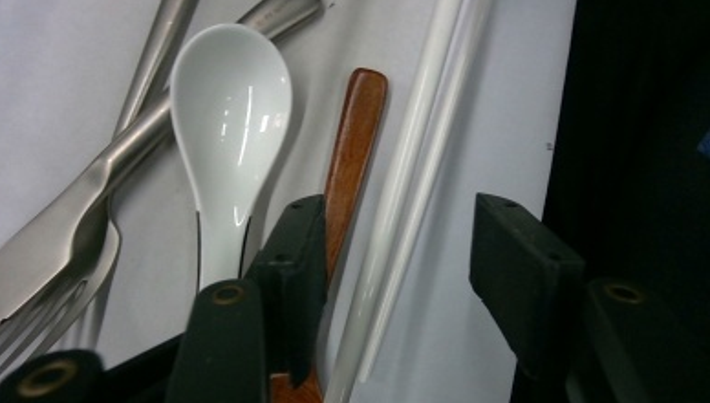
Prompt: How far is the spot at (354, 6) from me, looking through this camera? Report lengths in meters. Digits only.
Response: 0.166

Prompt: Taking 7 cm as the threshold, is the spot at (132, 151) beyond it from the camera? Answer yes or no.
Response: yes

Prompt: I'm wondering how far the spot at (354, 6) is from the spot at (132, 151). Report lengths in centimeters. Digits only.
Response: 10.5

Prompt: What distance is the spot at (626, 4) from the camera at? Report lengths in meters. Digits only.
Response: 0.203

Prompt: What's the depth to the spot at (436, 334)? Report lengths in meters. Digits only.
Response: 0.150

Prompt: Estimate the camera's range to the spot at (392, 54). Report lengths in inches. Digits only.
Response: 6.4

